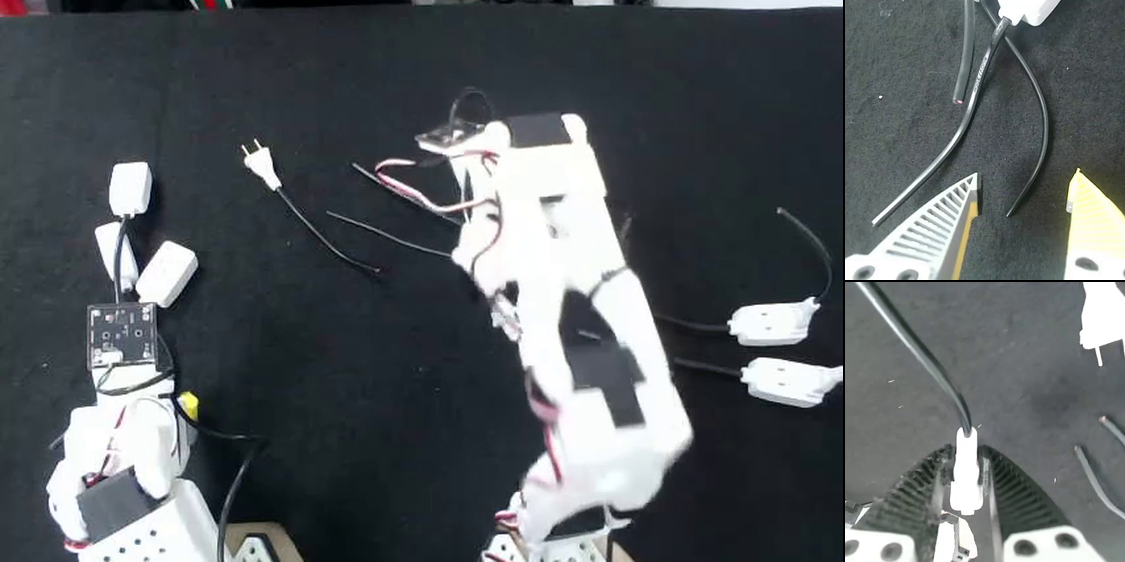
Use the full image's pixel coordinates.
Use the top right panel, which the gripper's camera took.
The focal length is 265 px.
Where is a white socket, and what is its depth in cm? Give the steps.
Location: (1026, 9)
Opposite edges: (998, 13), (1051, 13)
Span in pixels = 1051 − 998 = 53 px
Real span ≈ 2.7 cm
Distance from the camera = focal length × real span / span in pixels = 265 × 2.7 / 53 = 13.5 cm
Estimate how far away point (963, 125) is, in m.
0.150
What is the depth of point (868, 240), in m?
0.158
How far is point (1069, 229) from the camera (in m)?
0.134
